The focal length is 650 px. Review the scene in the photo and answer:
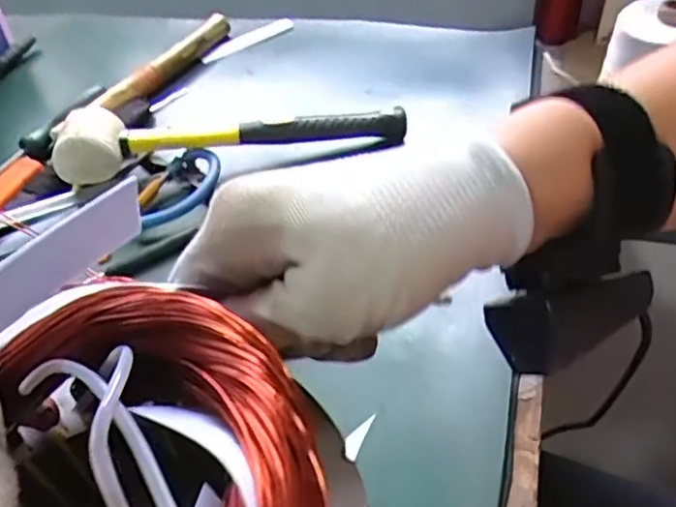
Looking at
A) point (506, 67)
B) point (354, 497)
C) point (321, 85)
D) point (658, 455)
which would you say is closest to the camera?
point (354, 497)

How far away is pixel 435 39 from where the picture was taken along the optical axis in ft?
2.333

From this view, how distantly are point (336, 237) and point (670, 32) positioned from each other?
0.681 metres

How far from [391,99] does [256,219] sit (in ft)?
2.122

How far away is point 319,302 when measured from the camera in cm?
18.4

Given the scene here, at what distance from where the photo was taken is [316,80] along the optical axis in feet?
2.643

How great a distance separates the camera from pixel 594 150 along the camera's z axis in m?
0.209

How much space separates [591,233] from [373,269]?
9.4cm

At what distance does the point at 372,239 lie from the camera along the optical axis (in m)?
0.184

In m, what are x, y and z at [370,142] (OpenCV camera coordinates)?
(0.028, -0.097, 0.563)

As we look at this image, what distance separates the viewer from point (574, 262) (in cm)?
23.8

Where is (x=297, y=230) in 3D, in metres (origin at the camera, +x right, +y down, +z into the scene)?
(-0.012, -0.007, 0.187)

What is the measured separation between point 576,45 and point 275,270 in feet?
3.420

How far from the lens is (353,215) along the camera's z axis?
18.4 cm

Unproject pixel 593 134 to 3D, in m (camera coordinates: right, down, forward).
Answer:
(0.083, -0.039, 0.209)

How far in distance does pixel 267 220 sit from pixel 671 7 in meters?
0.682

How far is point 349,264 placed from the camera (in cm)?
18.3

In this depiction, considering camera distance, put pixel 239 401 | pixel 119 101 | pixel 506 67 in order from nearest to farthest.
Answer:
pixel 239 401 → pixel 119 101 → pixel 506 67

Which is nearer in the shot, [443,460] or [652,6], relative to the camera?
[443,460]

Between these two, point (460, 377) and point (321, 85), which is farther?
point (321, 85)

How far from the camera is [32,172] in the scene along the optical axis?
1.801 feet

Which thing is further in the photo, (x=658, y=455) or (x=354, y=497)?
(x=658, y=455)

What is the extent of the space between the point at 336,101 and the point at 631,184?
652mm
